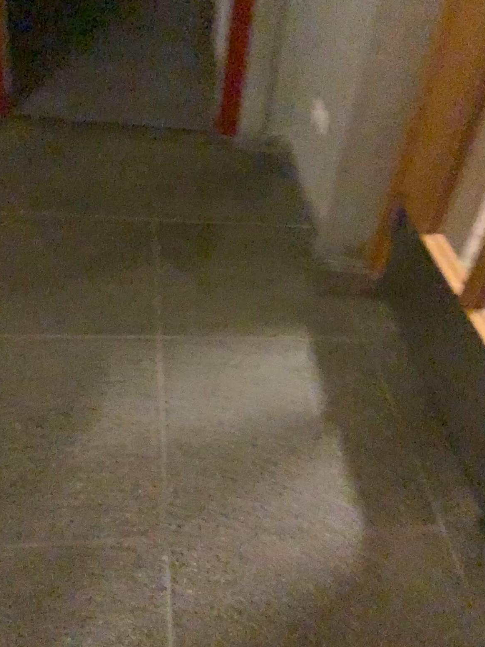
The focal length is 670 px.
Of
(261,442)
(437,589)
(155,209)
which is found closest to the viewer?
(437,589)

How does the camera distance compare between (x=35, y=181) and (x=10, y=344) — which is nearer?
(x=10, y=344)

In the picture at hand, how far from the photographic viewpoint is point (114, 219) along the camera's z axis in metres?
2.53

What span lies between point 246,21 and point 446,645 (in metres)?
2.51

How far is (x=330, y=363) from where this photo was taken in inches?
82.0

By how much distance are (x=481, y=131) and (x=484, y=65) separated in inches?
11.3

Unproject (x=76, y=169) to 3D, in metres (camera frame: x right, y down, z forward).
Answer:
(-0.70, -0.65, 2.79)

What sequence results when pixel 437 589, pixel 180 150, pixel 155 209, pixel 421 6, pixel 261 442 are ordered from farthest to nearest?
pixel 180 150 > pixel 155 209 > pixel 421 6 > pixel 261 442 > pixel 437 589

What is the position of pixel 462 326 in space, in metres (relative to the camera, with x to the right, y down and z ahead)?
(0.60, 0.01, 1.82)

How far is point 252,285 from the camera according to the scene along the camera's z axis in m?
2.34

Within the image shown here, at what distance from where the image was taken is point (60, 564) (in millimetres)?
1457

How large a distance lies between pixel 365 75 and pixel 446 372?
97cm

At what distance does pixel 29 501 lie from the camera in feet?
5.14

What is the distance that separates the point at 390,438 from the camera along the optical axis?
1873 millimetres

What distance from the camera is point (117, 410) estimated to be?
182 centimetres

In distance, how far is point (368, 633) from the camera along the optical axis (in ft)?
4.70

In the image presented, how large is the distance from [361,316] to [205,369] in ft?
2.03

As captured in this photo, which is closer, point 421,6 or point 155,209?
point 421,6

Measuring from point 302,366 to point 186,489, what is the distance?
578 millimetres

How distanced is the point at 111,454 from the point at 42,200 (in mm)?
1261

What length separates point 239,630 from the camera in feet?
4.61

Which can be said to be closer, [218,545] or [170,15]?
[218,545]

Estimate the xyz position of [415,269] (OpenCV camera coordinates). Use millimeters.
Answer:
(556, -173, 2151)
